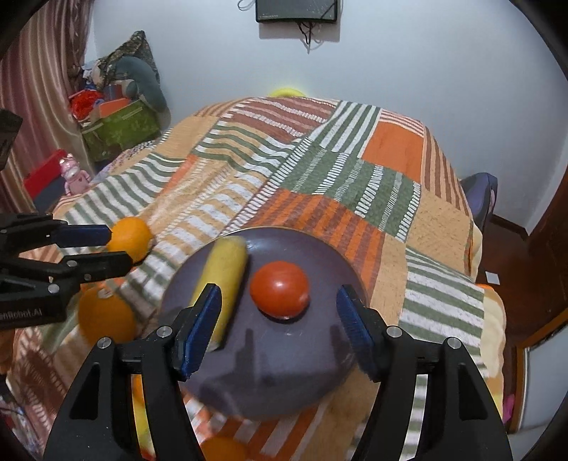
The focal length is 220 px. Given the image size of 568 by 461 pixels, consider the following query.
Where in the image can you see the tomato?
(279, 289)

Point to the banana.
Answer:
[222,284]

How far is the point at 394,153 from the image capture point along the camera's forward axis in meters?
0.349

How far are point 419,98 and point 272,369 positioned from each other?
1.269 m

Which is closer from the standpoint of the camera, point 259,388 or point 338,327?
point 259,388

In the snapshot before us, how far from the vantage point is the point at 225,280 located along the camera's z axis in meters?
0.183

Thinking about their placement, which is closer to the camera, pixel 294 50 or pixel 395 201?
pixel 395 201

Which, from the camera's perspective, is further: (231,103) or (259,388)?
(231,103)

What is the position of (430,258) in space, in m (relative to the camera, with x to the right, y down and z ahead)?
(0.212, 0.032, 0.252)

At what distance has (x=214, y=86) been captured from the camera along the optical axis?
3.502ft

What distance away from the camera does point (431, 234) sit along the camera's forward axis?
26.9cm

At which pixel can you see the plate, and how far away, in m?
(320,383), 0.135 m

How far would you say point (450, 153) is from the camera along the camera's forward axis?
91.8 cm

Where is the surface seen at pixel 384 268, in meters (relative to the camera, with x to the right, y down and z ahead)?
(0.116, 0.037, 0.217)

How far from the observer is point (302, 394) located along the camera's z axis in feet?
0.430

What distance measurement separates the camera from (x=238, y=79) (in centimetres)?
101.1

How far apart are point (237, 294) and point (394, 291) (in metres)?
0.157

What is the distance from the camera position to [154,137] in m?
1.317

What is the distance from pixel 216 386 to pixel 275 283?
100 mm

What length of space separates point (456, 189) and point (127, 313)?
54.7 centimetres
